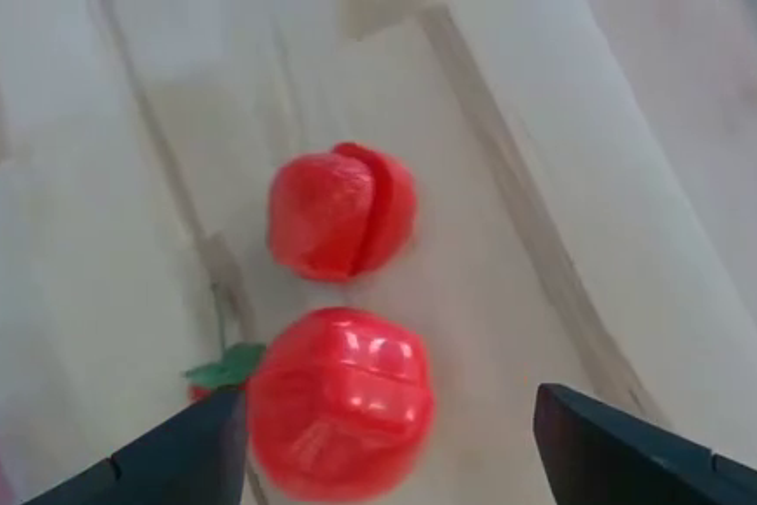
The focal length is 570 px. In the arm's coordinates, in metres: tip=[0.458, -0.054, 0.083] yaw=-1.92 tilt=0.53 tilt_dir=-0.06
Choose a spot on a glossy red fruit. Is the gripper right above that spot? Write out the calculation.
Glossy red fruit: pixel (340, 383)
Where the gripper would land: (420, 404)
Error right in the picture ≈ -0.020 m
Error up in the picture ≈ 0.005 m
Picture right, in the arm's axes = (cos(yaw), sin(yaw)) = (cos(-1.92), sin(-1.92)) = (-0.342, -0.940)
Picture up, in the arm's axes = (-sin(yaw), cos(yaw)) = (0.940, -0.342)
Move = error right × picture right + error up × picture up = -0.020 × (-0.342, -0.940) + 0.005 × (0.940, -0.342) = (0.012, 0.017) m
Goal = tip + move = (0.458, -0.054) + (0.012, 0.017) = (0.470, -0.037) m
Length of the move = √(0.012² + 0.017²) = 0.021 m
Lined up (within 0.02 m)? 0.021 ≥ 0.02, so no
